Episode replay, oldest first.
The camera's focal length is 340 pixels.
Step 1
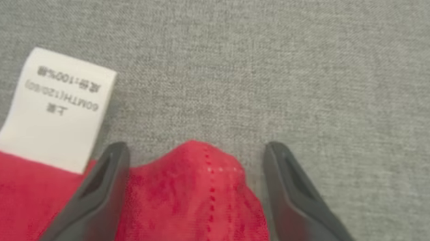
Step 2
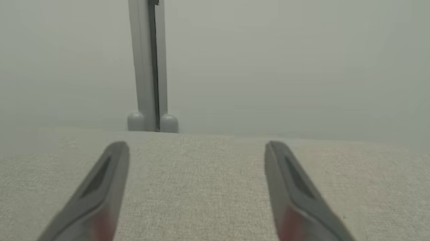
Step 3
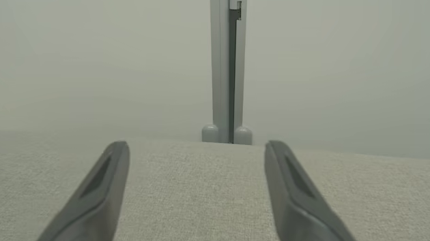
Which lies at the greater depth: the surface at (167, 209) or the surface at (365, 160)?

surface at (365, 160)

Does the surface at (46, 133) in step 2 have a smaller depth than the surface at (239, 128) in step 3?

yes

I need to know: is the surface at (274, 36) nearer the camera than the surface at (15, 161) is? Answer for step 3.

no

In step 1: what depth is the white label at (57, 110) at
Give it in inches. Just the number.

3.5

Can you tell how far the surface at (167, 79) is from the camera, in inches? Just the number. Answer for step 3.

28.4

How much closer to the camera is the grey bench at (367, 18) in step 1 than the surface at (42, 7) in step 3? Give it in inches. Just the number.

22.1

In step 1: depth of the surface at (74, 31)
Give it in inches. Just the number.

4.5

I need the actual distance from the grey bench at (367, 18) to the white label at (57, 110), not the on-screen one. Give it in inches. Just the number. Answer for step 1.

4.7

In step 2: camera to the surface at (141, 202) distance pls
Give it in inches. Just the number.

10.6

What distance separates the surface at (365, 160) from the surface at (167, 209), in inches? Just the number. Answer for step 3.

9.4

